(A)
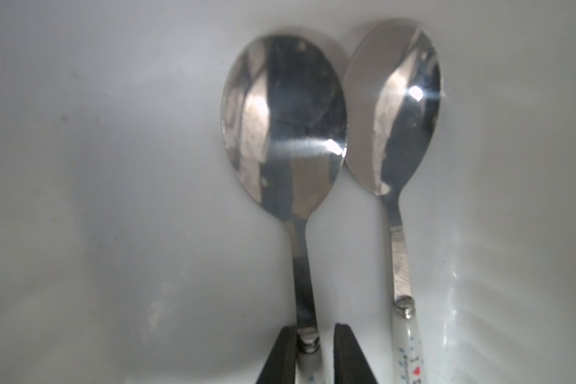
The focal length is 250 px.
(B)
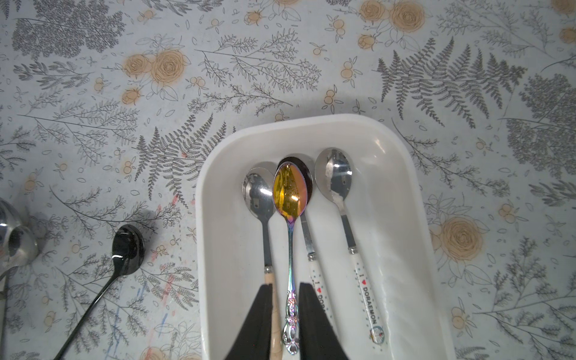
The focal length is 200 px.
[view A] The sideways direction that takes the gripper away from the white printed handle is left.
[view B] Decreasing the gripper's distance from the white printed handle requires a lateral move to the right.
